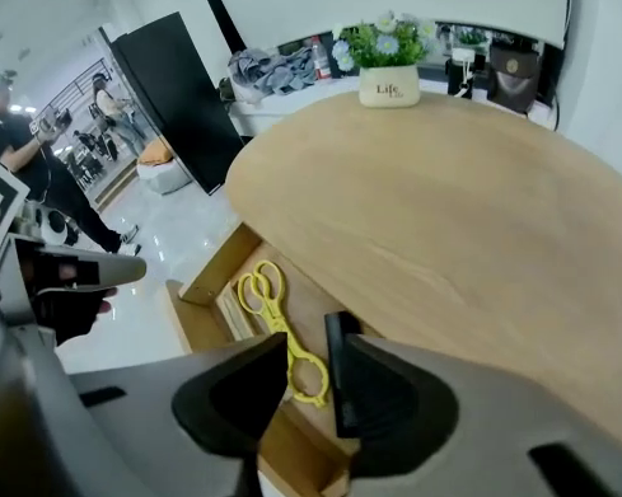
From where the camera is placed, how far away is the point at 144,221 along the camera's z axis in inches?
51.04

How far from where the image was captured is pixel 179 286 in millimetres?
300

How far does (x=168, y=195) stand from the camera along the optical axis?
55.88 inches

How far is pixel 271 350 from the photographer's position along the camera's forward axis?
9.3 cm

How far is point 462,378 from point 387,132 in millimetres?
310

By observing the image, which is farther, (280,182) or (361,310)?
(280,182)

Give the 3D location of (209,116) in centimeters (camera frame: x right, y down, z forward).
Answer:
(-60.8, -77.6, 91.7)

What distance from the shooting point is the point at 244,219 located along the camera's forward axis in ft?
0.747

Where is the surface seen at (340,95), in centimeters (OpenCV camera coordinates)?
(7.3, -38.8, 40.4)

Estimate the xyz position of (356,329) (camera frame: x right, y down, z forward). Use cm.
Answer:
(5.5, 10.0, 22.2)

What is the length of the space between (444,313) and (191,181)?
177.3 cm

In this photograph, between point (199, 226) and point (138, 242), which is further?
point (138, 242)

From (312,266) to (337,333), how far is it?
108 millimetres

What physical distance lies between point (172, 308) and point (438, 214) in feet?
1.168

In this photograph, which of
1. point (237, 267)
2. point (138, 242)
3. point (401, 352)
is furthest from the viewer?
point (138, 242)

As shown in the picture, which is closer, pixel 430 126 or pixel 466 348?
pixel 466 348

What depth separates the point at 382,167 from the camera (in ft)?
0.700

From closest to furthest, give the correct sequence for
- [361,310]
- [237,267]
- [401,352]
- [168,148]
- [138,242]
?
[401,352], [361,310], [237,267], [168,148], [138,242]

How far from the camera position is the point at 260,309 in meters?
0.286

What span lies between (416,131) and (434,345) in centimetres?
28.7

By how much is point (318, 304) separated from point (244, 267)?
0.156 m

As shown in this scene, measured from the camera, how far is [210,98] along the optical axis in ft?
2.830

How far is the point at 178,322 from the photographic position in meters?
0.229
